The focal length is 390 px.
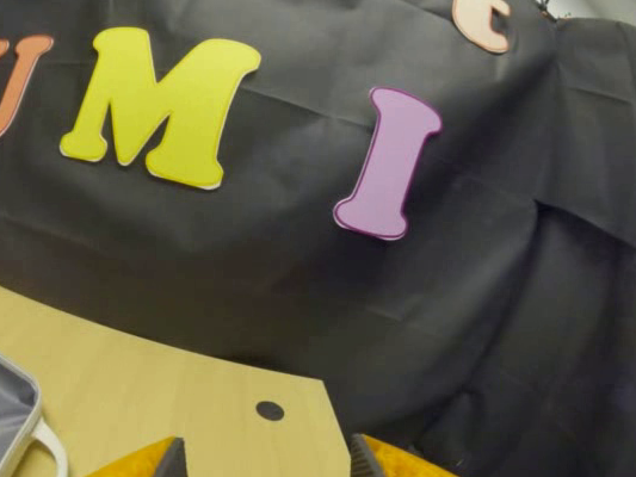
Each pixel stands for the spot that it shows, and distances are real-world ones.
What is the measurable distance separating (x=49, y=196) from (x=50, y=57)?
345 mm

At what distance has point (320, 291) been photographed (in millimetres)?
769

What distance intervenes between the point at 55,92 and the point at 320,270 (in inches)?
26.63

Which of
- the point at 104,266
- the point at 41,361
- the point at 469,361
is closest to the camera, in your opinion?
the point at 41,361

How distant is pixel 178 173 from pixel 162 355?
40.5 centimetres

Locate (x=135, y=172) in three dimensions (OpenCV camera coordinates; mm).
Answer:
(-326, -151, 658)

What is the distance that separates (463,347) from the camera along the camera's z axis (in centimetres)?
90.0

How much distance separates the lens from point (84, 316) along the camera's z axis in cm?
70.1

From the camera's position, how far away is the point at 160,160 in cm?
65.7

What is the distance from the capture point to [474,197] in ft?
2.60

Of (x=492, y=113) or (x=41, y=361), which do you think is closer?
(x=41, y=361)

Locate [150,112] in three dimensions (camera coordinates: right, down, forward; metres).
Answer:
(-0.288, -0.273, 0.636)

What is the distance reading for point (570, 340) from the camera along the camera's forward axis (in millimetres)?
748

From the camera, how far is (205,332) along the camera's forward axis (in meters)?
0.75

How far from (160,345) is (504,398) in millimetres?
837

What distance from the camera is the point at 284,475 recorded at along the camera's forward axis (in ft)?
1.63

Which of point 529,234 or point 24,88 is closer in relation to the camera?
point 24,88

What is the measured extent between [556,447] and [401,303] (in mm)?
574

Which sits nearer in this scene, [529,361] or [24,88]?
[24,88]

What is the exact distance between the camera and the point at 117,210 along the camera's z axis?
2.168ft

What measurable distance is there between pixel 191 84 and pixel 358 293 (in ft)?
1.84

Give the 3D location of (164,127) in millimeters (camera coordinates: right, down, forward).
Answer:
(-267, -241, 650)

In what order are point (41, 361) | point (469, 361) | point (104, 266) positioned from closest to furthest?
point (41, 361) < point (104, 266) < point (469, 361)
